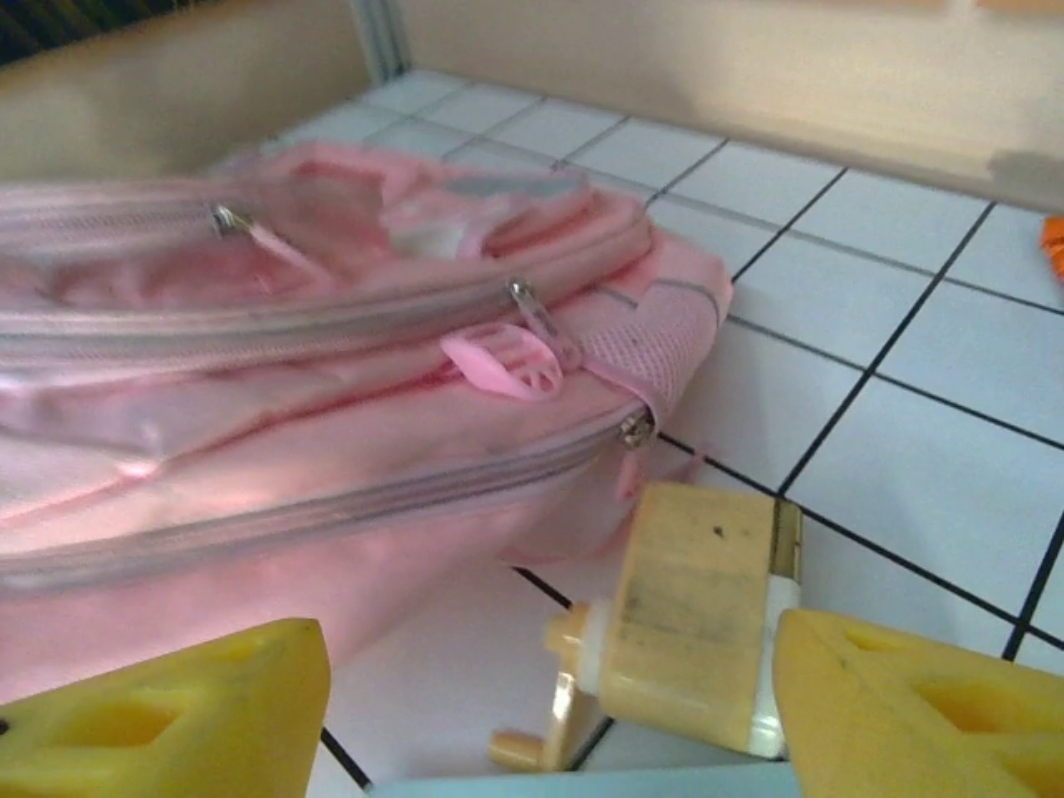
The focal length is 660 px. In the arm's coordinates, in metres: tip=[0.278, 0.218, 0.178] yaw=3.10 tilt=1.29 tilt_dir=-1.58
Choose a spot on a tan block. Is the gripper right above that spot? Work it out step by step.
Tan block: pixel (690, 639)
Spot straight below the gripper: below the picture
Gap right in the picture ≈ 0.037 m
Gap up in the picture ≈ 0.060 m
Picture right, in the arm's axes = (cos(yaw), sin(yaw)) = (cos(3.10), sin(3.10)) = (-0.999, 0.042)
Picture up, in the arm's axes = (-sin(yaw), cos(yaw)) = (-0.042, -0.999)
Move = gap right × picture right + gap up × picture up = 0.037 × (-0.999, 0.042) + 0.060 × (-0.042, -0.999) = (-0.039, -0.058) m
Target = tip + move = (0.278, 0.218) + (-0.039, -0.058) = (0.239, 0.160) m
Length of the move = √((-0.039)² + (-0.058)²) = 0.070 m
Lined up (within 0.02 m)? 0.070 ≥ 0.02, so no
